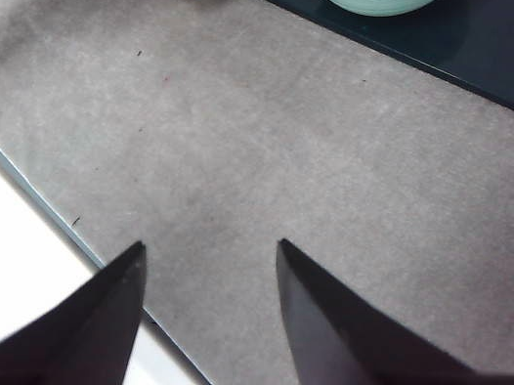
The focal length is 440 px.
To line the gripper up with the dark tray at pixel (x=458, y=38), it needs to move 16.9 centimetres right.
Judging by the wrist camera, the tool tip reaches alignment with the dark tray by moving up.
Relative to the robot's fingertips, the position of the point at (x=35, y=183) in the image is higher.
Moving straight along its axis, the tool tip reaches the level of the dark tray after 20.4 centimetres.
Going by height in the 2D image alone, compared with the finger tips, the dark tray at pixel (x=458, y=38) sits higher.
